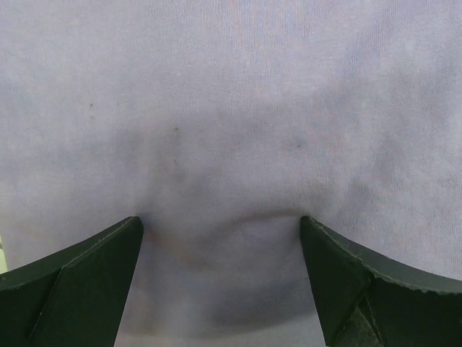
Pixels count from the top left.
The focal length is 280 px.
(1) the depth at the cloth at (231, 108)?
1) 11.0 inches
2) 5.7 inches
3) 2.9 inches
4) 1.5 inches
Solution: 2
